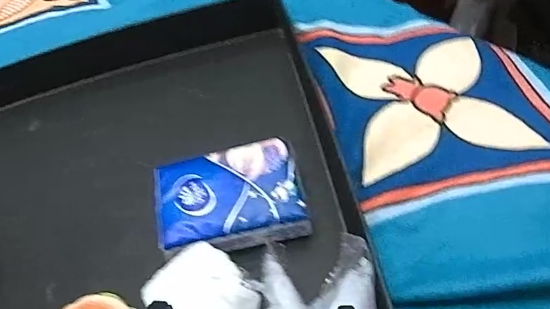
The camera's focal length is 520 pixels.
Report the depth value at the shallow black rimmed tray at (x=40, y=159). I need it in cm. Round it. It's roughly 32 cm from the lens.
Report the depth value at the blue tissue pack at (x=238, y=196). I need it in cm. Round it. It's roughly 24 cm from the lens.
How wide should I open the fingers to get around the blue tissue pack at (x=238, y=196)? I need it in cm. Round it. About 7 cm, judging by the image.
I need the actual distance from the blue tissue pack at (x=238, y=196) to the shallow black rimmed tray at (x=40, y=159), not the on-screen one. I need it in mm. Around 151 mm.
